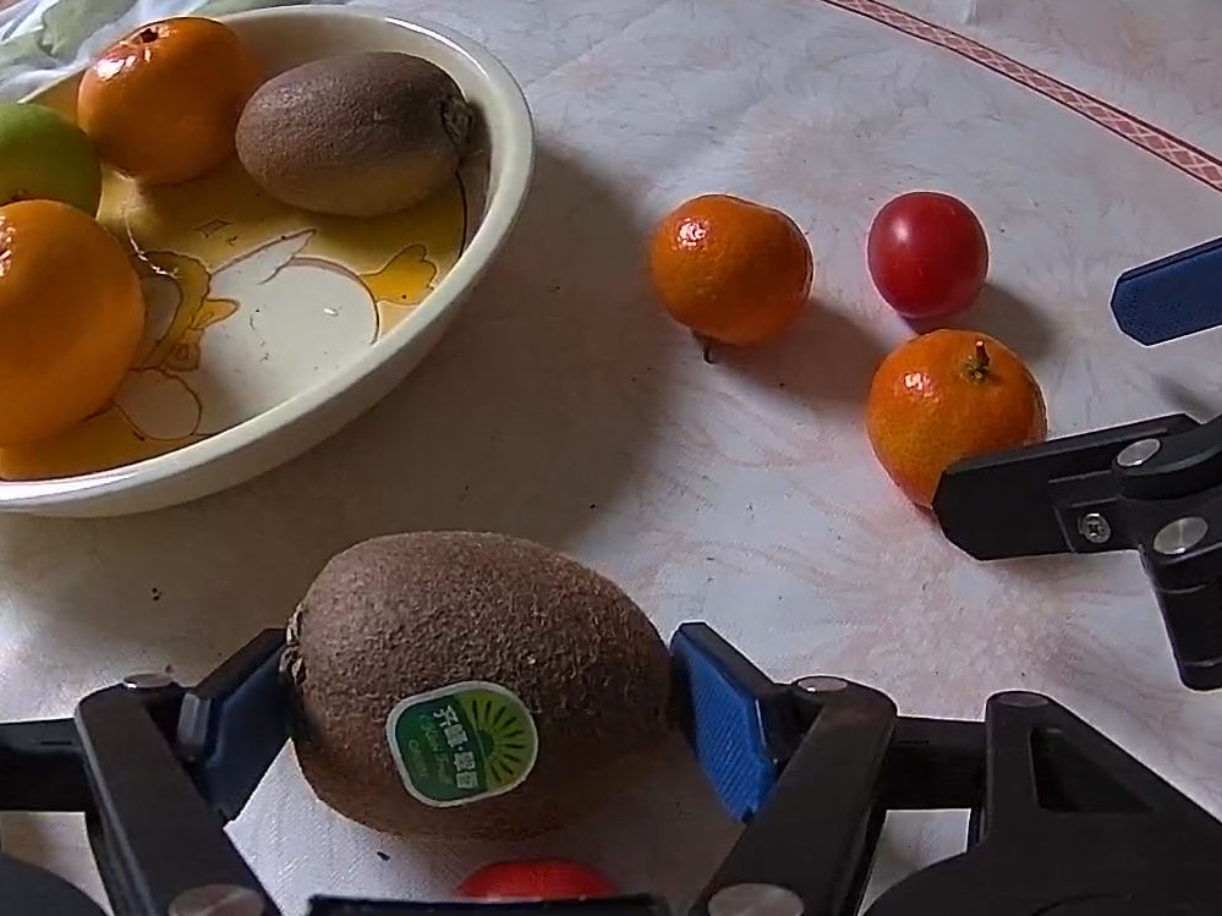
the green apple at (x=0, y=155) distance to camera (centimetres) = 22.0
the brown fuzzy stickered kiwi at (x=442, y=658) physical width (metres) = 0.056
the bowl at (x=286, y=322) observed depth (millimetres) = 225
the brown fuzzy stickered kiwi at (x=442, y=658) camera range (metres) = 0.122
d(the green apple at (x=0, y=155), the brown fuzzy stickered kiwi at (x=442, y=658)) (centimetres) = 19.5
